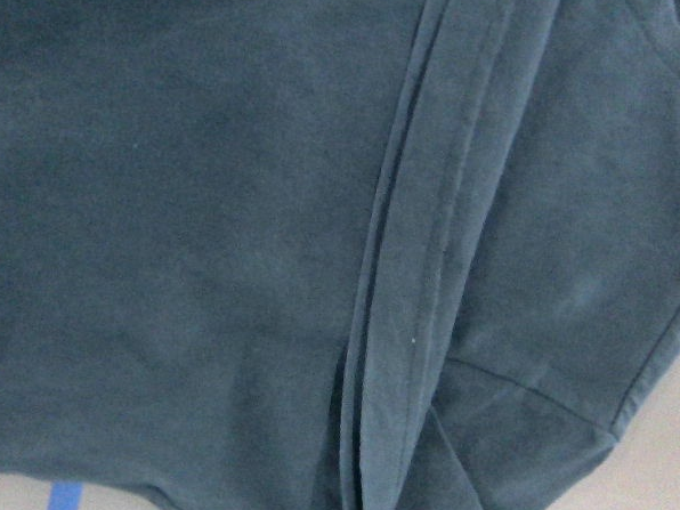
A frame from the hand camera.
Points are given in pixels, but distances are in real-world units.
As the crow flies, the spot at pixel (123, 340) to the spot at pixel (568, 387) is 0.155 m.
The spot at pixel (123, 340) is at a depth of 0.164 m.
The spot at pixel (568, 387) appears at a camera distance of 0.192 m.
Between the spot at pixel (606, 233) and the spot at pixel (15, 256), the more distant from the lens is the spot at pixel (606, 233).
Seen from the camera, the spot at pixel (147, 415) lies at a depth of 0.168 m.
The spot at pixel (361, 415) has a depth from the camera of 0.176 m.
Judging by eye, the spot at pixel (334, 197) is 0.174 m from the camera.
